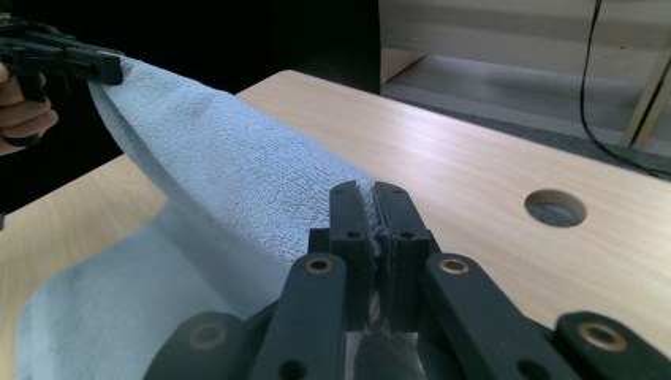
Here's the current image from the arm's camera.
From this vantage point, how far off is the cloth located at (228, 173)? Measure in inches. Answer in JSON. Answer: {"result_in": 6.7}
Range to the spot at (538, 113)? Measure in inches. Answer in JSON. Answer: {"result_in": 57.5}
What depth does the camera see the spot at (265, 130) at? Measure in inches. Answer in JSON. Answer: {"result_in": 7.0}
Can you tell how far the spot at (295, 152) is from the camera? Measure in inches. Answer in JSON. Answer: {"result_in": 6.3}
How far from the camera would you say the spot at (386, 303) is? Measure in inches. Answer in JSON. Answer: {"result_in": 3.1}
How far apart, point to point, are the cloth located at (228, 173) and the spot at (141, 97)? Measure in inches. Answer in JSON. Answer: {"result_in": 6.0}
How far off is the spot at (136, 73) from whoever took this picture? Measure in inches. Answer in JSON. Answer: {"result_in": 11.1}
